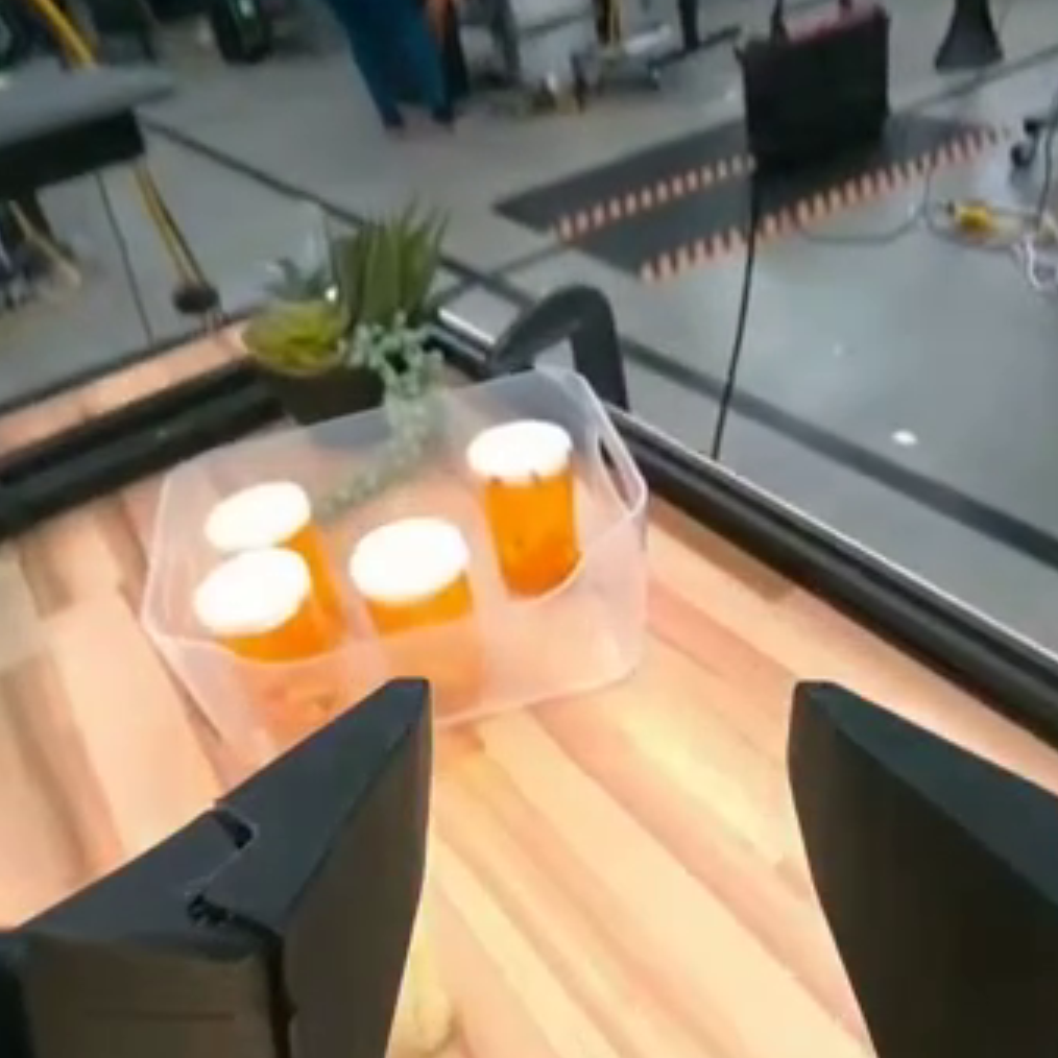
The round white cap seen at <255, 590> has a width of 4.5 cm.
